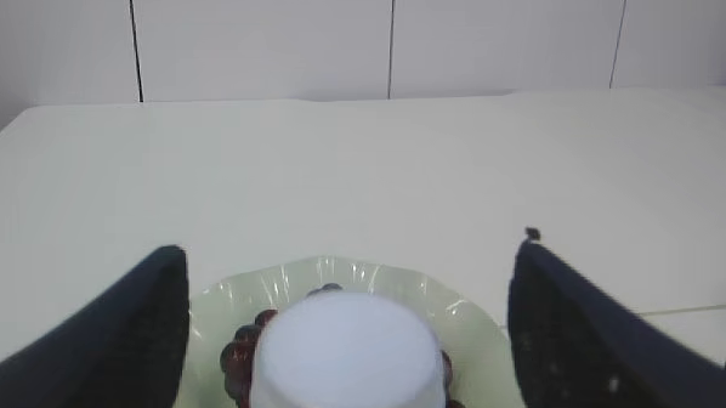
Tell me the gap between the fingertips and the white cap seen at <347, 363>.
1.5 cm.
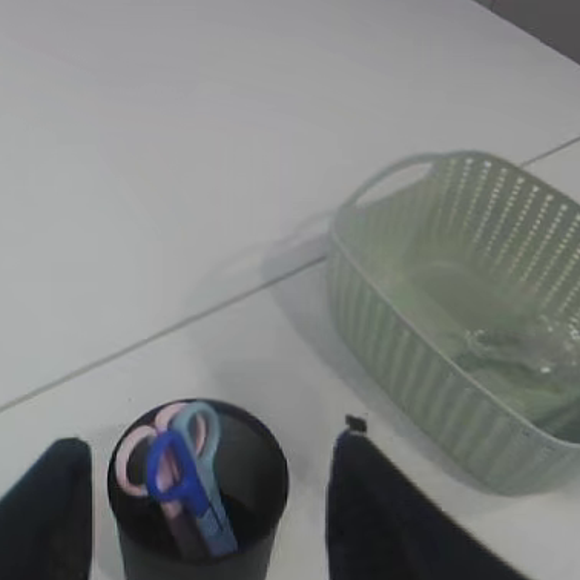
Tell me the gap between the fingertips and the scissors seen at <189, 479>.
1) 41.0 cm 2) 13.4 cm 3) 23.5 cm 4) 71.7 cm
3
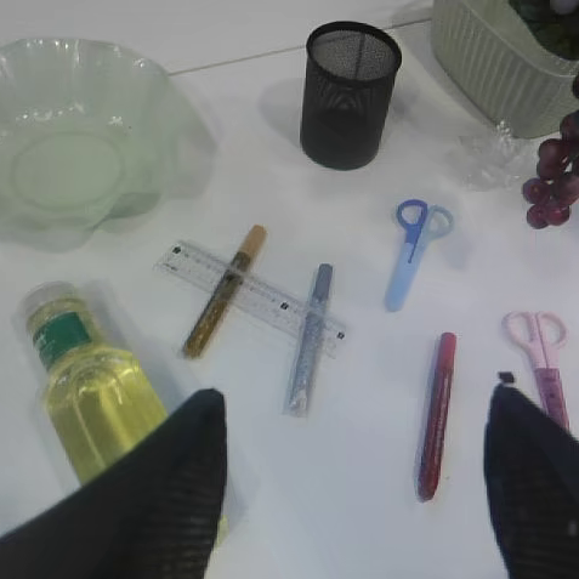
Tell me the gap between the fingertips and the red glue pen seen at <435, 414>.
1) 32.9 cm 2) 52.4 cm 3) 20.6 cm
1
